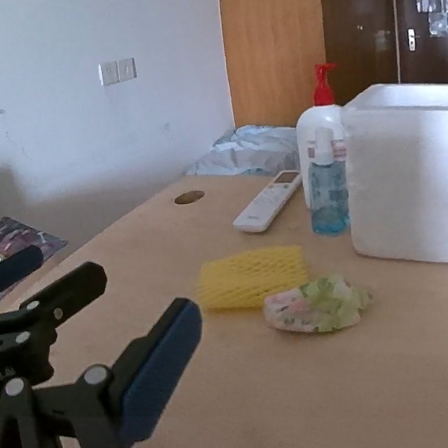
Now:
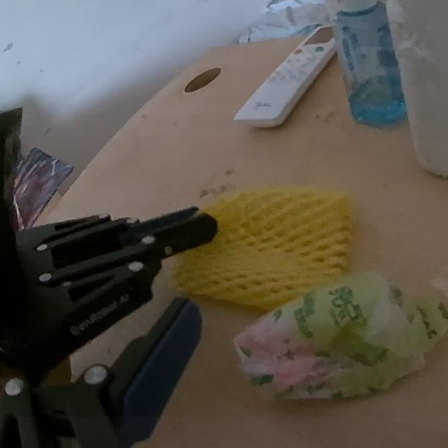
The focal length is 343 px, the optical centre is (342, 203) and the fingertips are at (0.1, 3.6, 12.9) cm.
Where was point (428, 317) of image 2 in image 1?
[361, 297]
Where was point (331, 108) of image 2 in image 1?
[297, 223]
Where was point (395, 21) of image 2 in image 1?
[348, 171]
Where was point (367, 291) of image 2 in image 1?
[332, 278]
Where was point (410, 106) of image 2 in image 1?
[352, 216]
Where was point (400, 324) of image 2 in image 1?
[349, 293]
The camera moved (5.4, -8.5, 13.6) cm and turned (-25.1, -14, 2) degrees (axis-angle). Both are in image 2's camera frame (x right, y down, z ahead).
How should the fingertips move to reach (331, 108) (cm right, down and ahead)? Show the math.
In image 1: (297, 223)
Lens distortion: small
With the camera's turn undone = (297, 223) rotated by (25.1, 14, -2) degrees = (380, 66)
Parallax in x = 380 - 331 = 49 px
Pixels from centre = 380 - 342 = 38 px
Depth = (focal length * move right - pixels from centre * move ahead) / parallax = (343 * 5.4 - 38 * 13.6) / 49 = (1852.2 - 516.8) / 49 = 1335.4 / 49 = 27.3 cm
Right of the camera: about -0.9 cm
Down from the camera: about -7.8 cm
Offset = (right, down, depth) - fingertips = (-0.9, -7.8, 27.3) - (0.1, 3.6, 12.9) = (-1.0, -11.4, 14.4) cm
If I closed now, would that point be between the fingertips? no
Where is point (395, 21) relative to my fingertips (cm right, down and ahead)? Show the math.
In image 1: (348, 171)
Lens distortion: too large to triangulate
Depth by eye: about 13.0 cm
Right of the camera: about 2.3 cm
Down from the camera: about -7.7 cm
Offset = (right, down, depth) - fingertips = (2.3, -7.7, 13.0) - (0.1, 3.6, 12.9) = (2.2, -11.3, 0.1) cm
If I closed now, would that point be between the fingertips? no
